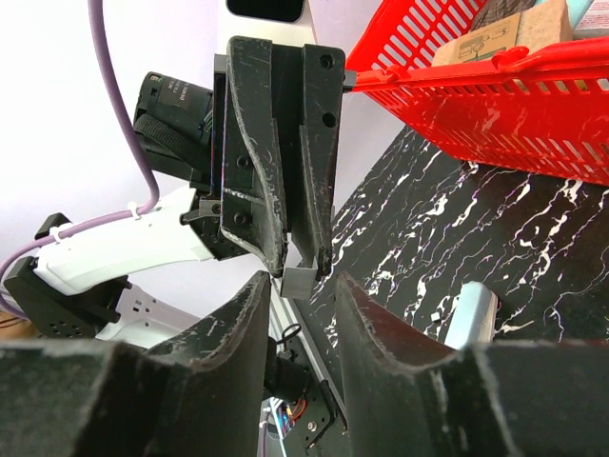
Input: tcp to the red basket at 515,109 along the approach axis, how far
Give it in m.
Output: 0.231 metres
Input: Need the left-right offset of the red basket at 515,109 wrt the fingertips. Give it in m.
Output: 0.198 metres to the right
